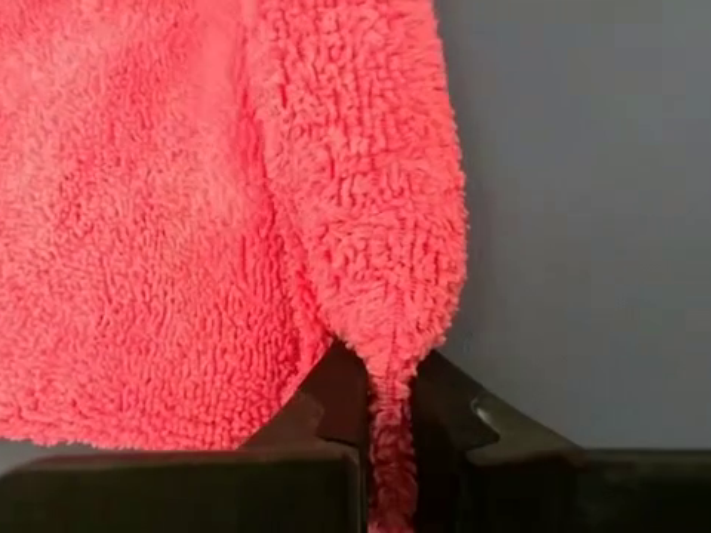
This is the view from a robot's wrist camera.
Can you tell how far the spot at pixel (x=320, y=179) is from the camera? 3.7 inches
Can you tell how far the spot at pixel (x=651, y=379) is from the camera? 4.1 inches
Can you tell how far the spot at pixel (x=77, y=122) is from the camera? 5.0 inches
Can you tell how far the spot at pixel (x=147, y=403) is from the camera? 4.5 inches
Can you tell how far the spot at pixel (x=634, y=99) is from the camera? 4.5 inches
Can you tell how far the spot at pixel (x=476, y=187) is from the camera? 4.6 inches
